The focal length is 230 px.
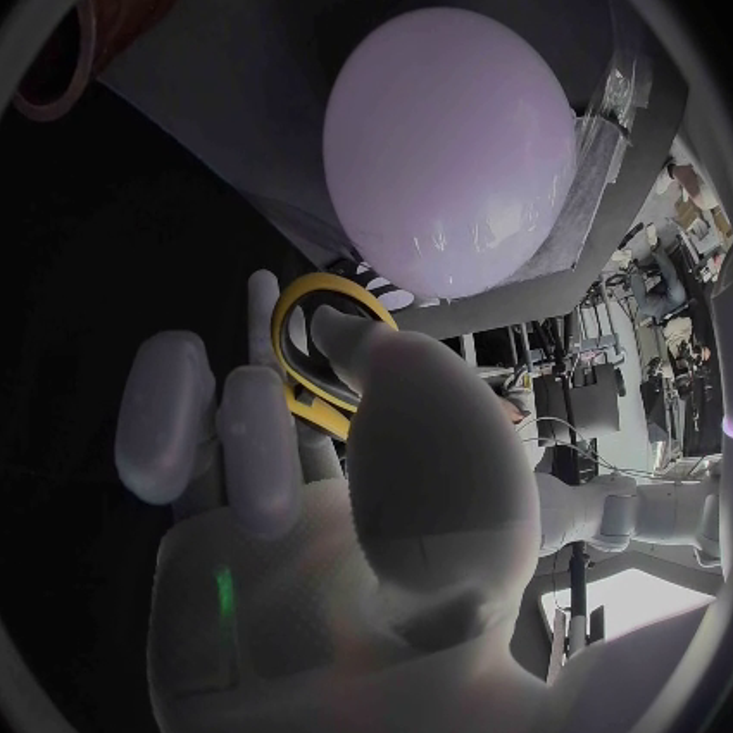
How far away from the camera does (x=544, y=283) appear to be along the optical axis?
420 millimetres

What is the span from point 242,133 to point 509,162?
23.1cm

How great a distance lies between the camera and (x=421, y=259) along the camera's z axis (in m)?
0.124

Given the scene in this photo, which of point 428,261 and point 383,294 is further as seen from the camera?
point 383,294

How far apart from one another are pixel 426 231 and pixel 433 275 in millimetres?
30

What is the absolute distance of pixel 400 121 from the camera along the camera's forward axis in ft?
0.267

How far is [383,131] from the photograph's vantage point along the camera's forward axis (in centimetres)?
8.8

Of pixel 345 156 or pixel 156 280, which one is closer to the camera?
pixel 345 156

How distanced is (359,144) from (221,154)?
0.187 meters

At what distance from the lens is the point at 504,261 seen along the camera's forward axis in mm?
122

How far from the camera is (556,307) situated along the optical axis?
51.3 centimetres

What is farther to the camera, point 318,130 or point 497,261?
point 318,130

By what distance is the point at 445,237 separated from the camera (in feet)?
0.354

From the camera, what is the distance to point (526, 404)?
141.7cm

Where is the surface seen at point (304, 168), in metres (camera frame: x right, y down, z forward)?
(-0.065, -0.174, 0.213)

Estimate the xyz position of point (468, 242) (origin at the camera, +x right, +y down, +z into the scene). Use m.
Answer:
(0.053, -0.051, 0.108)

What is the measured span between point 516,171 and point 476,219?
27mm

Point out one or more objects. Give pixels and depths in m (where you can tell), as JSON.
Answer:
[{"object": "balloon", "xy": [451, 147], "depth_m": 0.079}, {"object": "yellow handle", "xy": [313, 344]}]
